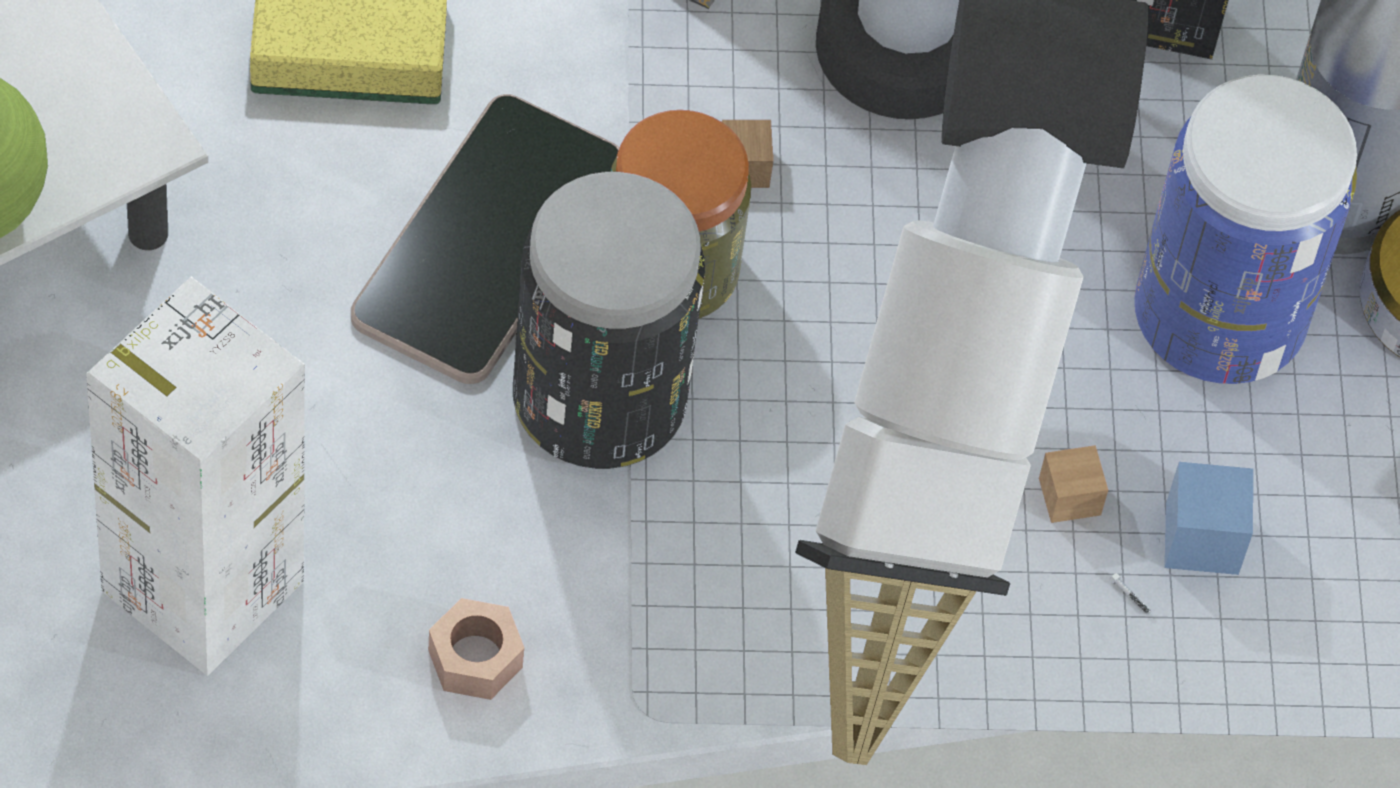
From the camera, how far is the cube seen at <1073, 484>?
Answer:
2.34 m.
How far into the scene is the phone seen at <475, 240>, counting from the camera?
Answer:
2.40 m.
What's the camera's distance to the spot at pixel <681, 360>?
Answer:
2.29 m.
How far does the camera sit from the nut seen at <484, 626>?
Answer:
2.29 m.
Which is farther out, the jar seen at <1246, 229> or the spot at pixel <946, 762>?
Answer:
The spot at pixel <946, 762>.
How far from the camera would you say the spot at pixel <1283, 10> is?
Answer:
2.51 m.
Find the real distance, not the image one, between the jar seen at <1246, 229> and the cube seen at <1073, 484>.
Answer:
0.15 m.
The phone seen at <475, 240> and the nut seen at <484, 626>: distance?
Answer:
0.21 m.
